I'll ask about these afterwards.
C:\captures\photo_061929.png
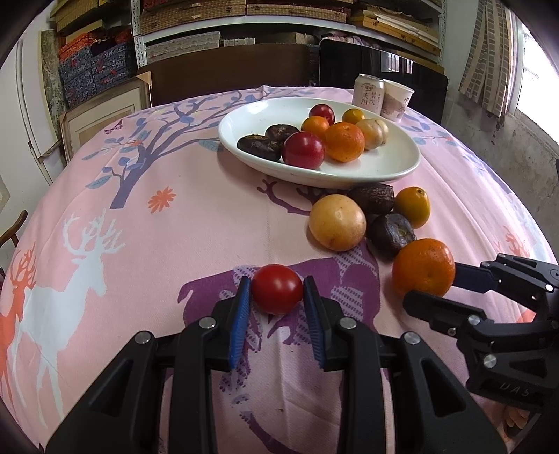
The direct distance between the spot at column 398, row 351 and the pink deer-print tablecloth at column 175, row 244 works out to 164 mm.
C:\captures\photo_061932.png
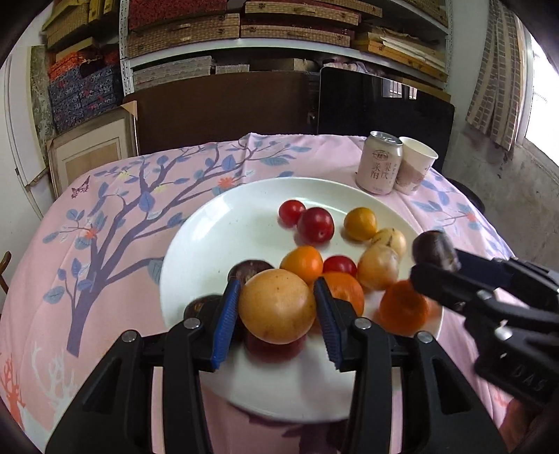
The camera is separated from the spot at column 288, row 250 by 223 mm.
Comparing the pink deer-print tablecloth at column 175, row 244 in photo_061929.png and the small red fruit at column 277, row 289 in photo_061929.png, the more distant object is the pink deer-print tablecloth.
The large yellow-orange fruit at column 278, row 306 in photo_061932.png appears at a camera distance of 101 mm.
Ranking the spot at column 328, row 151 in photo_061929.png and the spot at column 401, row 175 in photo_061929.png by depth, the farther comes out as the spot at column 328, row 151 in photo_061929.png.
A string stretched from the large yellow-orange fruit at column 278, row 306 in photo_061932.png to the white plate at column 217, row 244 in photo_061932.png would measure 132 mm.
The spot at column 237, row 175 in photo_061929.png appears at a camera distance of 218 mm.
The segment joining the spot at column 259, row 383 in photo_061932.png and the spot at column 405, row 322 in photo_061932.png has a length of 115 mm.
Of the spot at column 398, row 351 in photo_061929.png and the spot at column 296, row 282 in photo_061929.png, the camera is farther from the spot at column 296, row 282 in photo_061929.png.
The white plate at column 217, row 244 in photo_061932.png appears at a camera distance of 216 mm.
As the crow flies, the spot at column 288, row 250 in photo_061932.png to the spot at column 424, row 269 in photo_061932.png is 144 mm.
